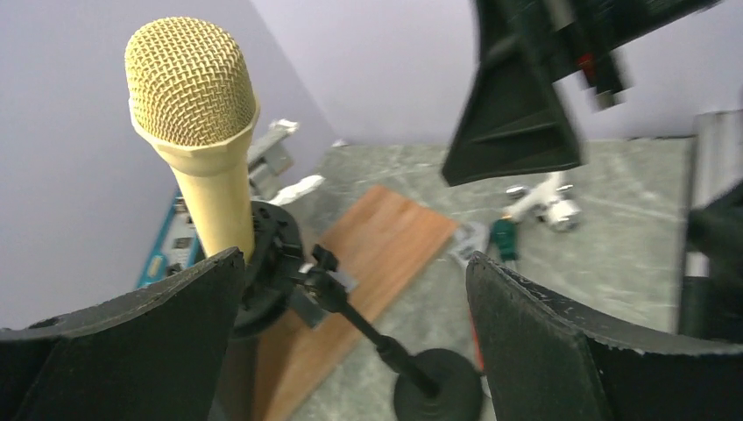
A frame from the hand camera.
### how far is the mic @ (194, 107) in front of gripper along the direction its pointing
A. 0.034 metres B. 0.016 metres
A

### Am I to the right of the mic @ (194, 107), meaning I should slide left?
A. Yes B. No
A

